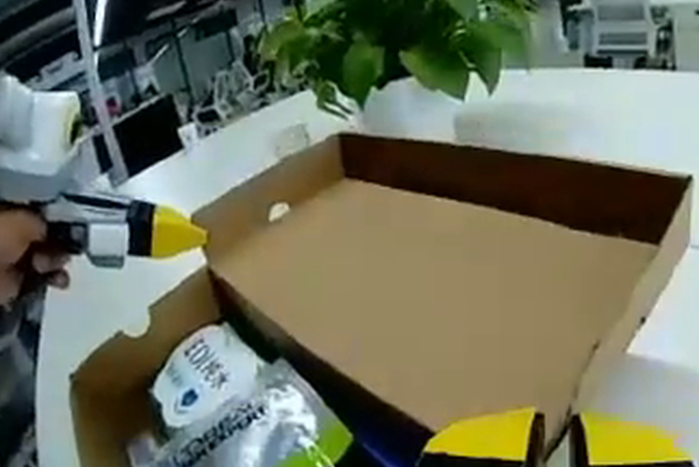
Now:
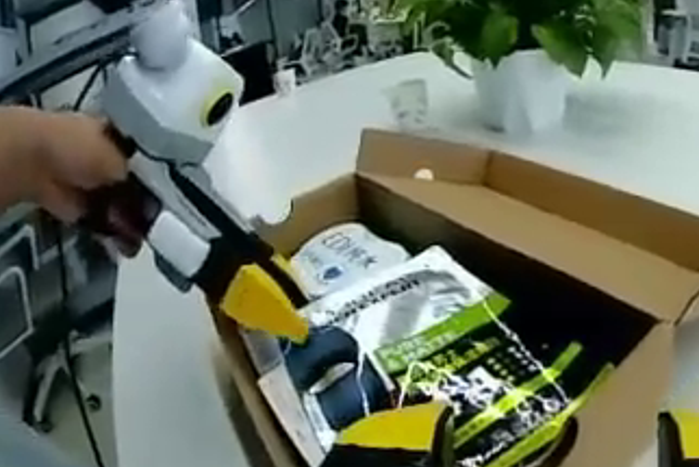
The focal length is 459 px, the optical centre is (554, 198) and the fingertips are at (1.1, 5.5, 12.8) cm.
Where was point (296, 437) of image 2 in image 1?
out of view
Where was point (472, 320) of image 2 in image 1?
[313, 465]
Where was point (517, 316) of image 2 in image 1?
[354, 458]
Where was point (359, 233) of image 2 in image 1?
[219, 338]
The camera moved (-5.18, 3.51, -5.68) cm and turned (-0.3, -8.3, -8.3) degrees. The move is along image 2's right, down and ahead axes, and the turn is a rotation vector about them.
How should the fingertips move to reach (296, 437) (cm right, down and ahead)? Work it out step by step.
Match in image 1: out of view, so can't triangulate
Depth ≈ 15.5 cm
Right of the camera ≈ -11.1 cm
Down from the camera ≈ 10.3 cm
Offset = (right, down, depth) − fingertips = (-11.1, 10.3, 15.5) − (1.1, 5.5, 12.8) = (-12.2, 4.8, 2.7) cm
Between the fingers? no
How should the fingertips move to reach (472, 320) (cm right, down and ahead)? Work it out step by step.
Match in image 1: (313, 465)
Lens distortion: too large to triangulate
Depth ≈ 22.2 cm
Right of the camera ≈ -4.1 cm
Down from the camera ≈ 6.1 cm
Offset = (right, down, depth) − fingertips = (-4.1, 6.1, 22.2) − (1.1, 5.5, 12.8) = (-5.2, 0.6, 9.4) cm
Between the fingers? no
